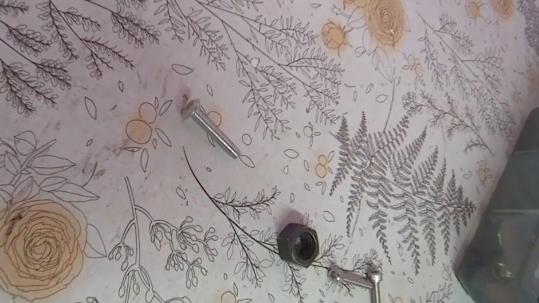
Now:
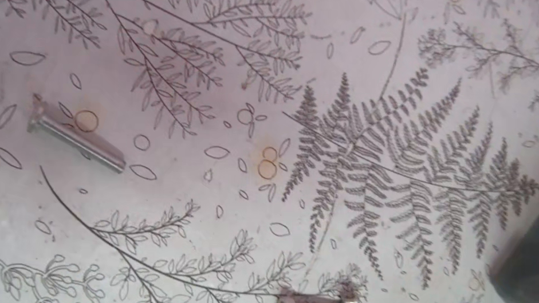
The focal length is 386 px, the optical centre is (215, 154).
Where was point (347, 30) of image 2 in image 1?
[364, 84]
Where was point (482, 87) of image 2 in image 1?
[438, 134]
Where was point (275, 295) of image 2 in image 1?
[326, 267]
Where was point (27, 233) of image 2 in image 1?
[169, 196]
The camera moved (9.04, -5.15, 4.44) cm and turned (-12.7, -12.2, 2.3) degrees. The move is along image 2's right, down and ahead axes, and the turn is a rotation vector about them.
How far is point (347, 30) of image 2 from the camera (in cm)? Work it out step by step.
Match in image 1: (364, 84)
Lens distortion: small, but non-square pixels can throw off triangulation
Estimated depth ≈ 17.5 cm
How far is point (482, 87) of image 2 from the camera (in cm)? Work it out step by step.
Match in image 1: (438, 134)
Lens distortion: small
Without the rotation = (438, 134) rotated by (12.7, 12.2, -2.3) degrees = (576, 21)
Parallax in x = 576 - 482 = 94 px
Pixels from centre = 576 - 215 = 361 px
Depth = (focal length · move right - pixels from centre · move ahead) / parallax = (386 · 9.04 - 361 · 4.44) / 94 = (3489.44 - 1602.84) / 94 = 1886.6 / 94 = 20.1 cm
